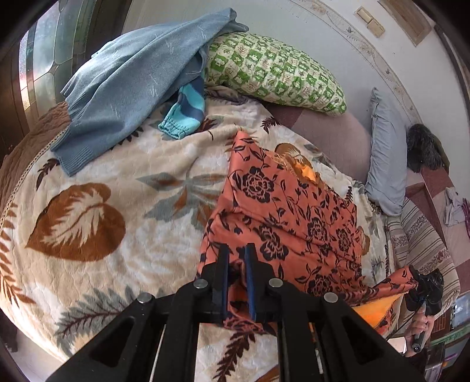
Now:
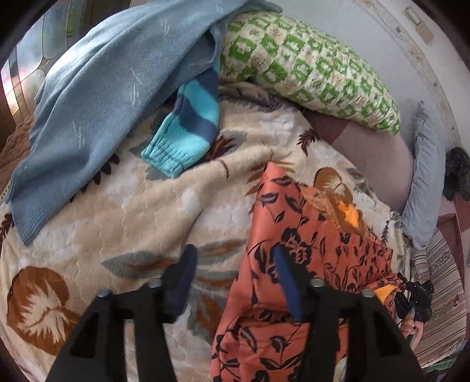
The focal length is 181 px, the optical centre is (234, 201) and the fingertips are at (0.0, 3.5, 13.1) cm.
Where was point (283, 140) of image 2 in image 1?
[249, 123]
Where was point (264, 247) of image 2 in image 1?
[238, 174]
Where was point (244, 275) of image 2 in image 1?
[227, 189]
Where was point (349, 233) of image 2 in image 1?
[307, 183]
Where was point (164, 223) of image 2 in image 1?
[175, 160]
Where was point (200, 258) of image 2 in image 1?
[198, 181]
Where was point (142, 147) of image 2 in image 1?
[157, 123]
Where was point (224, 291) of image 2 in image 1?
[215, 202]
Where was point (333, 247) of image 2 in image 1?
[293, 188]
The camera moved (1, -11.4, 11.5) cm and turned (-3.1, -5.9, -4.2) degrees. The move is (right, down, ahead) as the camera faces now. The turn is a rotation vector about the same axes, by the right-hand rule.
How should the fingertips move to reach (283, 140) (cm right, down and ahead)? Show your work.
In image 1: (249, 123)
Lens distortion: too large to triangulate
Estimated depth ≈ 32.4 cm
Right of the camera ≈ 9.3 cm
Down from the camera ≈ -11.8 cm
Offset = (right, down, depth) - fingertips = (9.3, -11.8, 32.4) - (0.0, 3.5, 13.1) = (9.3, -15.3, 19.3) cm
Between the fingers? no
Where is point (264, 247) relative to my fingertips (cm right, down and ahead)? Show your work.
In image 1: (238, 174)
Lens distortion: small
Corrected for the turn = (238, 174) rotated by (3.1, 5.9, 4.2) degrees = (259, 165)
Shift in y = 165 - 247 = -82 px
Pixels from centre = 165 - 201 = -36 px
Depth = (focal length · move down - pixels from centre · move ahead) / shift = (181 · (-11.4) - (-36) · 11.5) / (-82) = (-2063.4 - (-414)) / (-82) = -1649.4 / (-82) = 20.1 cm
Right of the camera ≈ 3.4 cm
Down from the camera ≈ 5.3 cm
Offset = (right, down, depth) - fingertips = (3.4, 5.3, 20.1) - (0.0, 3.5, 13.1) = (3.4, 1.8, 7.0) cm
Between the fingers? no
